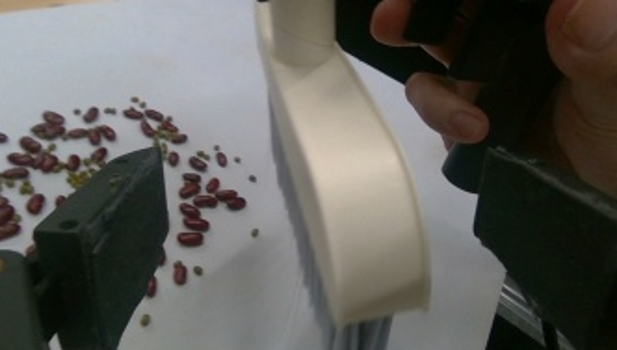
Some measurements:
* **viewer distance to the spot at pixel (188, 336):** 8.3 inches
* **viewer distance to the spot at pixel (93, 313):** 2.7 inches
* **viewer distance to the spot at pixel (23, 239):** 8.5 inches
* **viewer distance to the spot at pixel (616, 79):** 4.4 inches
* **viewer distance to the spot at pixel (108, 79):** 13.6 inches
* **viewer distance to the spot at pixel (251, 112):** 14.9 inches
